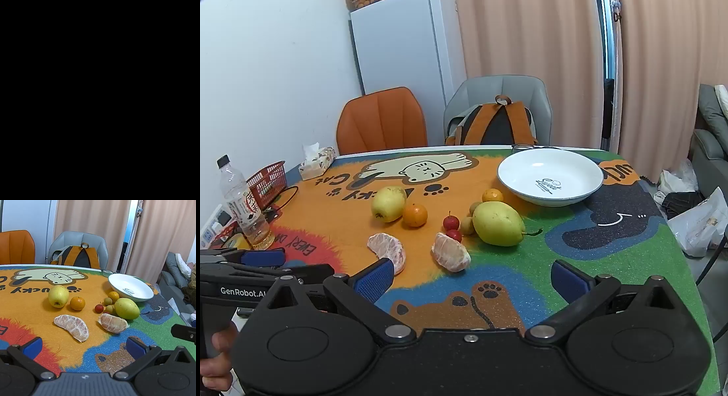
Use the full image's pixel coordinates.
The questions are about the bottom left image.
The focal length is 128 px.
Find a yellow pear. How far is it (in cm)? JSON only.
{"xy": [58, 296], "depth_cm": 33.6}
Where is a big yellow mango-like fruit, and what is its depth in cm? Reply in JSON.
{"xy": [127, 308], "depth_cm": 34.5}
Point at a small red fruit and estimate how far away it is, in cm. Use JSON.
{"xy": [99, 308], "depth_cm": 37.5}
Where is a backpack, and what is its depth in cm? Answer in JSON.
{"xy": [79, 256], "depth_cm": 86.5}
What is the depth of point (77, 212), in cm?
126.2
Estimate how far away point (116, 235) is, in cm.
150.5
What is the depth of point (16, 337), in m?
0.26
